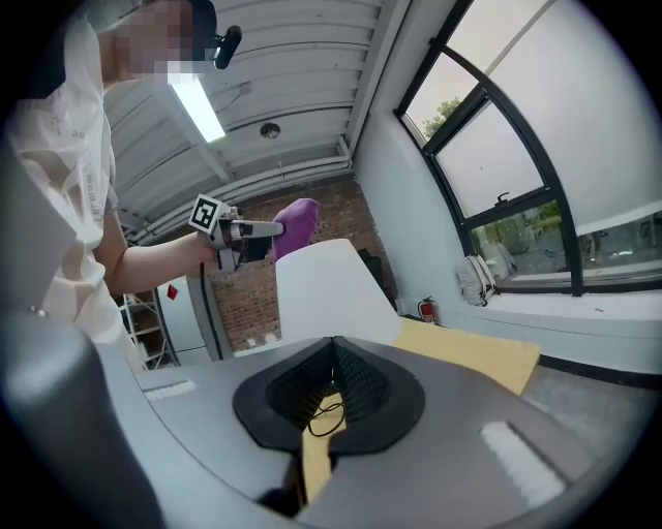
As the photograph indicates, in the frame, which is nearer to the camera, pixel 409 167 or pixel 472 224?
pixel 472 224

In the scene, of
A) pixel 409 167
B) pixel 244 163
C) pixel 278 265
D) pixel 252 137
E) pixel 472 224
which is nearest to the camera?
pixel 278 265

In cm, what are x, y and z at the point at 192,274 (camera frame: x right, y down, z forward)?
(-211.7, 20.1, 187.2)

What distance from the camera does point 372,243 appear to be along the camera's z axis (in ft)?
7.681

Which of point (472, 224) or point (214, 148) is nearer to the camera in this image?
point (472, 224)

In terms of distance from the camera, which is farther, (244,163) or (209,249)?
(244,163)

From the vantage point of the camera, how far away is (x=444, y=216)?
1263 millimetres

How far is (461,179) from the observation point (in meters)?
1.076

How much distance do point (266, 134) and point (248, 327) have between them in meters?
2.394

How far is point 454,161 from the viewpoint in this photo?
3.492ft

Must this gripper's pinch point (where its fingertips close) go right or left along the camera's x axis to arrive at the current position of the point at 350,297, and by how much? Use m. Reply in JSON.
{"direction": "right", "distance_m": 0.028}

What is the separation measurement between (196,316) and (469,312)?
278.6cm

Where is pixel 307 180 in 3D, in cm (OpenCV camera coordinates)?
(-42.0, -128.9, 231.2)

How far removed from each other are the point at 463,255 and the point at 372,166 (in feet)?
5.099

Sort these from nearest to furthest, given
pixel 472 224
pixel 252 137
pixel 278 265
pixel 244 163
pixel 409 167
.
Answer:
pixel 278 265, pixel 472 224, pixel 409 167, pixel 252 137, pixel 244 163

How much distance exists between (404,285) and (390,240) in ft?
2.218

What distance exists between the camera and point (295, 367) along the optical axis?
0.070 meters

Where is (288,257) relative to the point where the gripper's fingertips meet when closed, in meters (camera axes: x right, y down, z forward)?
(-0.063, -0.058, 0.125)

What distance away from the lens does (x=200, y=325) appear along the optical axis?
140.6 centimetres

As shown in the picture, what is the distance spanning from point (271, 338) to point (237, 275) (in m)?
1.039

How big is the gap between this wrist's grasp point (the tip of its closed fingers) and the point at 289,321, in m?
0.126

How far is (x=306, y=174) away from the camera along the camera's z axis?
206.3 centimetres

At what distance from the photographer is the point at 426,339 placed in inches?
17.48

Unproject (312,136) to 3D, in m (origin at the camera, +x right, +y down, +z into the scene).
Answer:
(-0.300, -1.763, 1.865)

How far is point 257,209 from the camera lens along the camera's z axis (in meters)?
2.194

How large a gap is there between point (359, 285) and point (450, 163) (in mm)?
1673

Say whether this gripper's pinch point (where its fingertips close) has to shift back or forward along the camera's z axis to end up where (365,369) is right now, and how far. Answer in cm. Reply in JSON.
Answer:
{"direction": "back", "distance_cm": 3.5}
